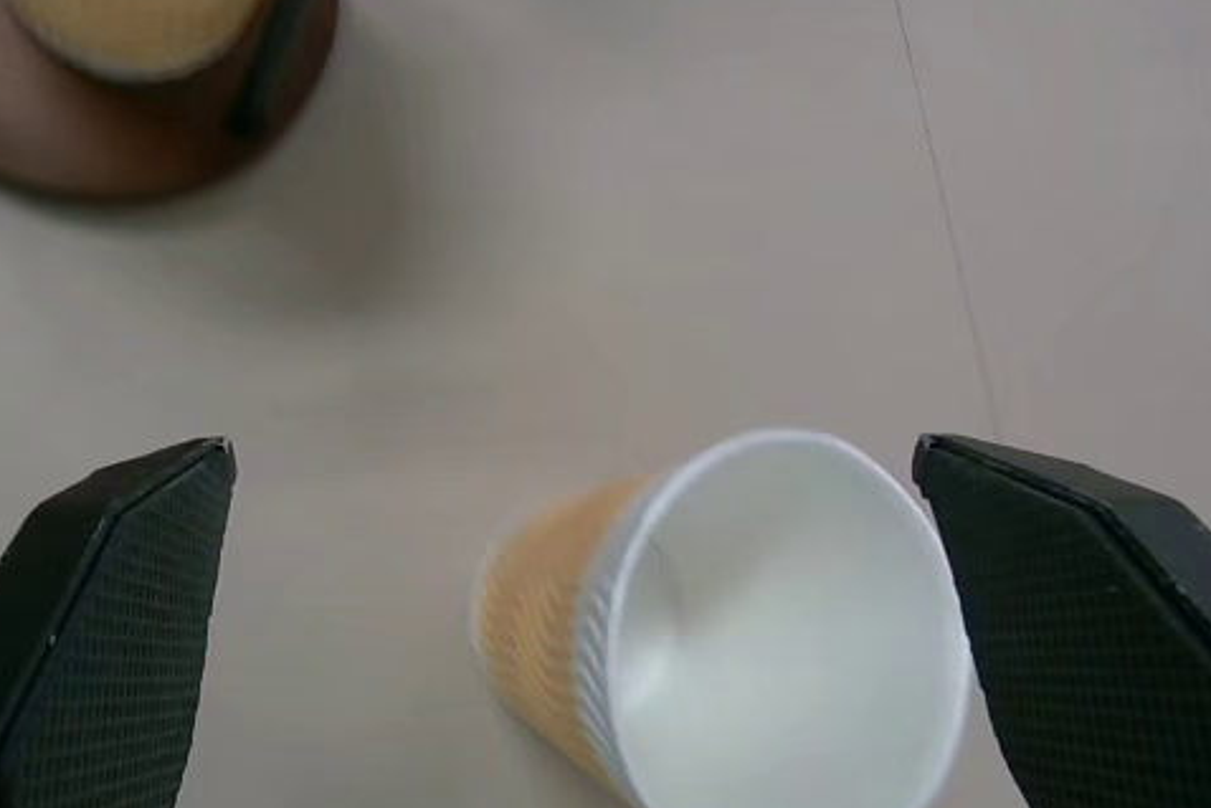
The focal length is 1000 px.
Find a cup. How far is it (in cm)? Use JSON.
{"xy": [730, 631], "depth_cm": 21.4}
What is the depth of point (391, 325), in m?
0.233
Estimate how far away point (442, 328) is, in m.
0.238
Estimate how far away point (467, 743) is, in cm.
22.1
